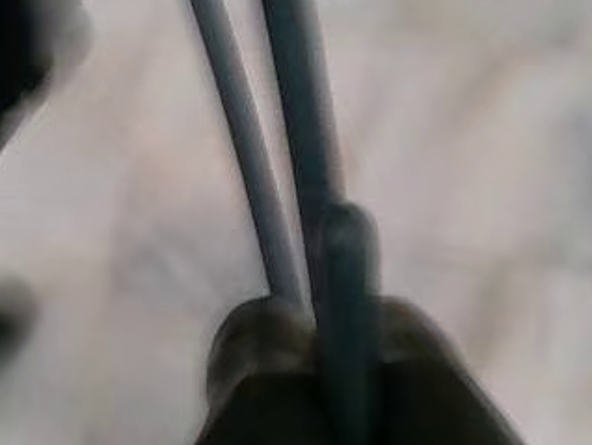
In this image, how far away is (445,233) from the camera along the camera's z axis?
825 mm

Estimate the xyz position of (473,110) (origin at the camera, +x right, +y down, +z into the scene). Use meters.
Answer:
(0.199, -0.125, 0.879)

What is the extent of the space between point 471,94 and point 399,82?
84 mm

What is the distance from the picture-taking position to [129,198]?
2.621 ft

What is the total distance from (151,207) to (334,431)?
74.8 centimetres

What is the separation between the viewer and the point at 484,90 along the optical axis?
0.89 m

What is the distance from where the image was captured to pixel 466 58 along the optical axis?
902 mm

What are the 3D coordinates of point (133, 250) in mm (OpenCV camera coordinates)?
(-171, 29, 781)

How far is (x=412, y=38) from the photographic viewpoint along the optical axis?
35.56 inches

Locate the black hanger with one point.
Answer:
(300, 71)

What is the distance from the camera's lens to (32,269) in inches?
30.19

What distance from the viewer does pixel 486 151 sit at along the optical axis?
0.86 meters

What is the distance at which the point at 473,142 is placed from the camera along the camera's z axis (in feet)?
2.84

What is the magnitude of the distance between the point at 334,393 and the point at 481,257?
77.9cm

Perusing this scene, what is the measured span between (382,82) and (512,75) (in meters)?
0.15
